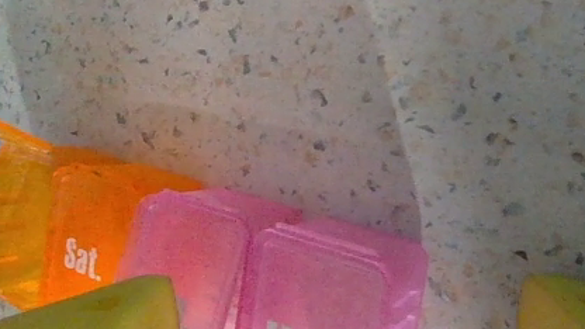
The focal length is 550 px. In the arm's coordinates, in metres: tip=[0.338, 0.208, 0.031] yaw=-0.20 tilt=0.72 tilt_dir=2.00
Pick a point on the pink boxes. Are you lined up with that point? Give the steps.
Pink boxes: pixel (308, 311)
Going straight down, the gripper lands at: (346, 302)
Gap right in the image ≈ -0.006 m
Gap up in the image ≈ -0.002 m
Image right, in the arm's axes = (cos(yaw), sin(yaw)) = (cos(-0.20), sin(-0.20)) = (0.980, -0.199)
Image up, in the arm's axes = (-sin(yaw), cos(yaw)) = (0.199, 0.980)
Move = gap right × image right + gap up × image up = -0.006 × (0.980, -0.199) + (-0.002) × (0.199, 0.980) = (-0.006, -0.001) m
Goal = tip + move = (0.338, 0.208) + (-0.006, -0.001) = (0.332, 0.207) m
Distance to move = √((-0.006)² + (-0.001)²) = 0.006 m
Lined up (within 0.02 m)? 0.006 < 0.02, so yes
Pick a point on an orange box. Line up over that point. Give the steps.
Orange box: pixel (63, 241)
Going straight down, the gripper lands at: (346, 302)
Gap right in the image ≈ -0.070 m
Gap up in the image ≈ 0.006 m
Image right, in the arm's axes = (cos(yaw), sin(yaw)) = (cos(-0.20), sin(-0.20)) = (0.980, -0.199)
Image up, in the arm's axes = (-sin(yaw), cos(yaw)) = (0.199, 0.980)
Move = gap right × image right + gap up × image up = -0.070 × (0.980, -0.199) + 0.006 × (0.199, 0.980) = (-0.067, 0.020) m
Goal = tip + move = (0.338, 0.208) + (-0.067, 0.020) = (0.271, 0.228) m
Distance to move = √((-0.067)² + 0.020²) = 0.070 m
Lined up already (within 0.02 m)? 0.070 ≥ 0.02, so no
